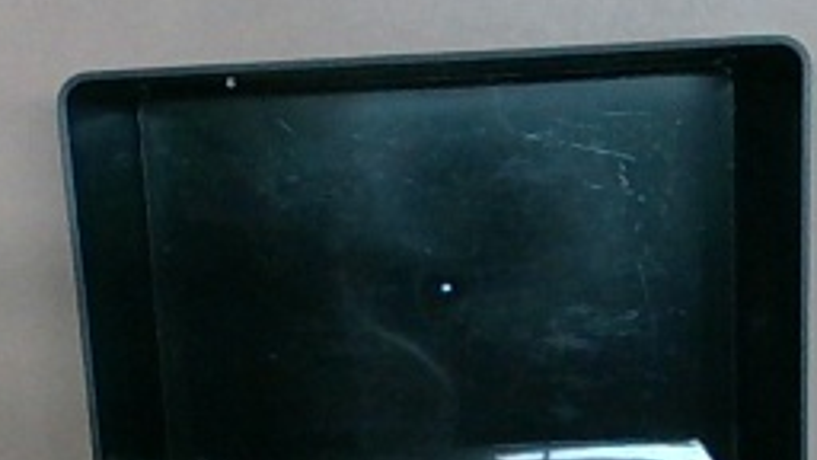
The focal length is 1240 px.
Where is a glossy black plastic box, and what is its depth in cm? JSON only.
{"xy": [442, 321], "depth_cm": 63.5}
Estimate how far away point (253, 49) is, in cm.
62.6
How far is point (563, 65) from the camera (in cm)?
57.8
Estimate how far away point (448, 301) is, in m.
0.633
